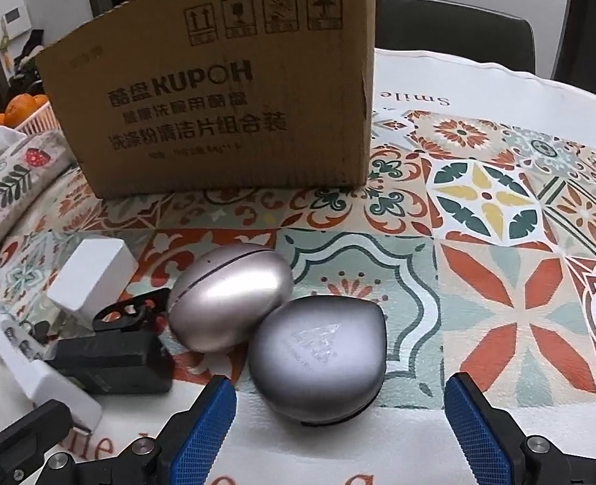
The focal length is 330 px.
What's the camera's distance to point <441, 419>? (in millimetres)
~110 mm.
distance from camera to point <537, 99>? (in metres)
~0.349 m.
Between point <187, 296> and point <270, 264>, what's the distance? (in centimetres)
~4.0 cm.
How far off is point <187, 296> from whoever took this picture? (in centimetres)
~13.7 cm.
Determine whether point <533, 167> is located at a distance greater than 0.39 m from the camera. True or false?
False.
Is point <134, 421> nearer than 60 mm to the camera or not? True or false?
False.
